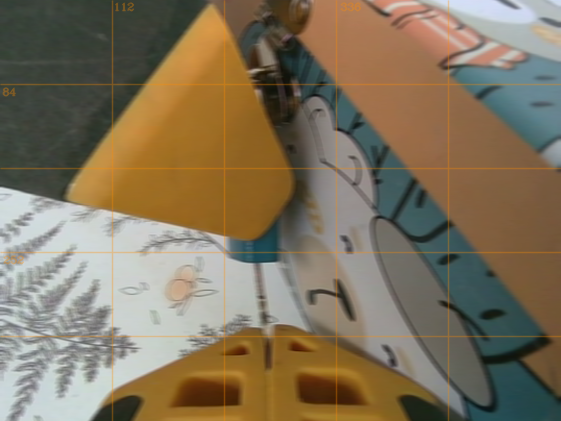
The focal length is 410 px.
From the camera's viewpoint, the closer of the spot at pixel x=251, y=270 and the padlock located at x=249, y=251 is the padlock located at x=249, y=251.
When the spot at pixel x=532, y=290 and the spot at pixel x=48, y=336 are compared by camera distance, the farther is the spot at pixel x=48, y=336.
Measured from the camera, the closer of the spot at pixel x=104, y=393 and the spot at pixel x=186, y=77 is the spot at pixel x=186, y=77.
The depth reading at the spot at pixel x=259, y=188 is 7.7 centimetres.
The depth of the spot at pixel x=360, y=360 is 7.6 centimetres.
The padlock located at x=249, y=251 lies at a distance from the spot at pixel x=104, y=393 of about 10.7 centimetres.
